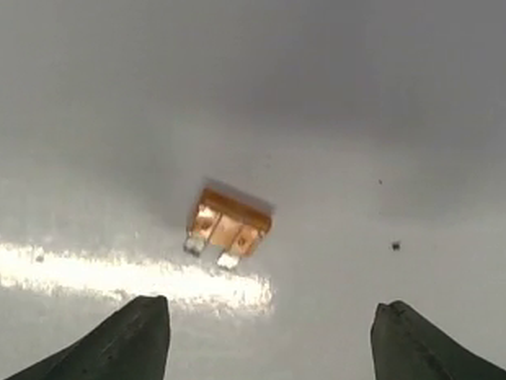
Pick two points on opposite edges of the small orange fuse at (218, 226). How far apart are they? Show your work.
True span ≈ 1.8 cm
Edges: (191, 214), (258, 244)
Span in pixels = √((258 − 191)² + (244 − 214)²) = 73 px
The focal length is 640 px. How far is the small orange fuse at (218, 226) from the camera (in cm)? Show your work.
Distance from the camera = focal length × true span / span in pixels = 640 × 1.8 / 73 = 15.8 cm
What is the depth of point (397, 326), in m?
0.125
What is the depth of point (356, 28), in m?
0.141
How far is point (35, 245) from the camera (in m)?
0.162
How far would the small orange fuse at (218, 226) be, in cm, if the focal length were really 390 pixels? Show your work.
Distance from the camera = focal length × true span / span in pixels = 390 × 1.8 / 73 = 9.6 cm
